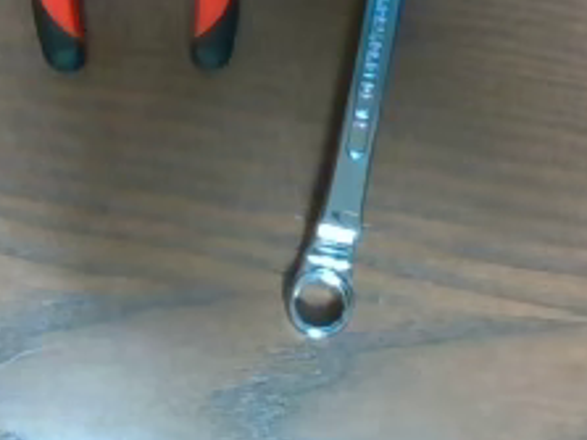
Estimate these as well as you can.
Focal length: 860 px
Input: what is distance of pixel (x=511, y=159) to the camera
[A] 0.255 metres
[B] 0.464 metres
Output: [A]
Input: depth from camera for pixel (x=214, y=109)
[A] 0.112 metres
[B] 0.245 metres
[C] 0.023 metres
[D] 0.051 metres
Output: [B]
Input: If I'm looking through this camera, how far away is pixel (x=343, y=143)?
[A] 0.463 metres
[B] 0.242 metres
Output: [B]
